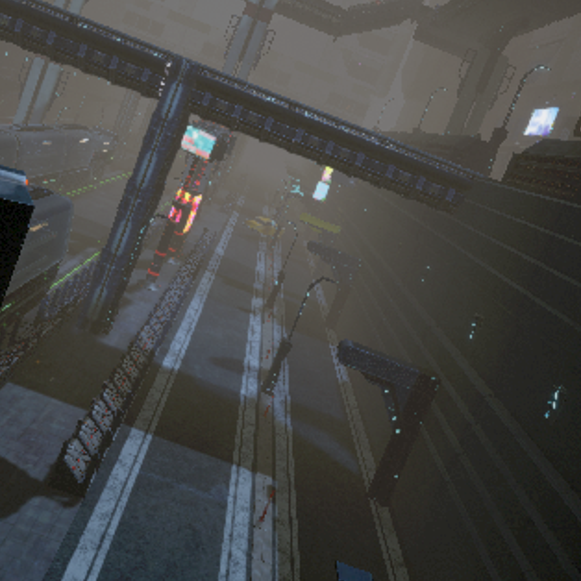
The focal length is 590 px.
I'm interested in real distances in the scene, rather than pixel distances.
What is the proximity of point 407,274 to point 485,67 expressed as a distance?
19.1m

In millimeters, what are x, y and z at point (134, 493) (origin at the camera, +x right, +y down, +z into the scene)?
(-4386, 5409, 17729)

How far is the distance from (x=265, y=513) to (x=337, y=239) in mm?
33272

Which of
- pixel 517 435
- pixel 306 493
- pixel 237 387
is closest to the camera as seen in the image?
pixel 517 435

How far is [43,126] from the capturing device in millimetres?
38006

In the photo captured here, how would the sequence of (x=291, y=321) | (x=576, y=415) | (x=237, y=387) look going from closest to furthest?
(x=576, y=415) < (x=237, y=387) < (x=291, y=321)

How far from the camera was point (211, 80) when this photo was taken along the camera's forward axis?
2239cm

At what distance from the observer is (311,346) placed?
34.9 metres

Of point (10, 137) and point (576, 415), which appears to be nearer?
point (576, 415)

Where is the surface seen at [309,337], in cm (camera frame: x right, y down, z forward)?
(111, 244, 3635)

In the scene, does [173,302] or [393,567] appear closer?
[393,567]

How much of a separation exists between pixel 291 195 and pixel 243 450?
135 feet

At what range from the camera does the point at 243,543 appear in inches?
700

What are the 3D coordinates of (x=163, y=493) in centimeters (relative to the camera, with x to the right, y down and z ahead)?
(-366, 556, 1825)

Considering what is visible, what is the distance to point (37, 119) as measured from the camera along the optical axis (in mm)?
44902

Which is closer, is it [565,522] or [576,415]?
[565,522]

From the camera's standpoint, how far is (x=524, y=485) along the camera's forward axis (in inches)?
591

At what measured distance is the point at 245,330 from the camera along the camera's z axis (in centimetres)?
3316

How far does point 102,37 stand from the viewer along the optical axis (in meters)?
21.8

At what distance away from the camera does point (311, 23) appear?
4708cm

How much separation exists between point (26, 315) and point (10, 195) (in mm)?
23019

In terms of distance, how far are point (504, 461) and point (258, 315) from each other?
2171 cm

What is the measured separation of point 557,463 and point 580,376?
1.99 metres
